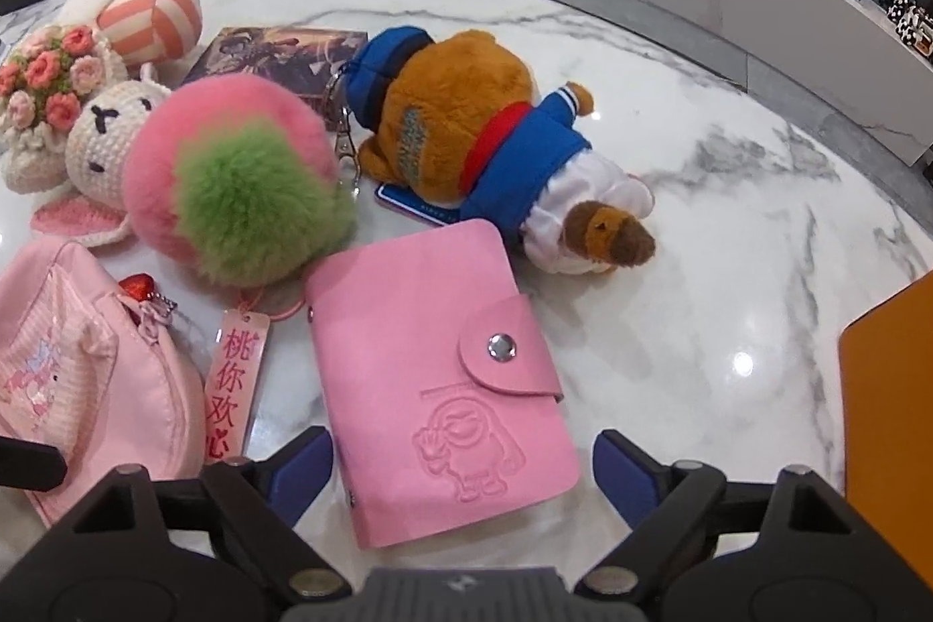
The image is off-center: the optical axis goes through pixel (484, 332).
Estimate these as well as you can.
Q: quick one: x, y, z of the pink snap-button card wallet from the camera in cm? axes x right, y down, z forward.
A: -0.8, 1.9, 16.1
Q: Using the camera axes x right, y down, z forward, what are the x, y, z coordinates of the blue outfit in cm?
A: 2.1, -5.1, 16.4
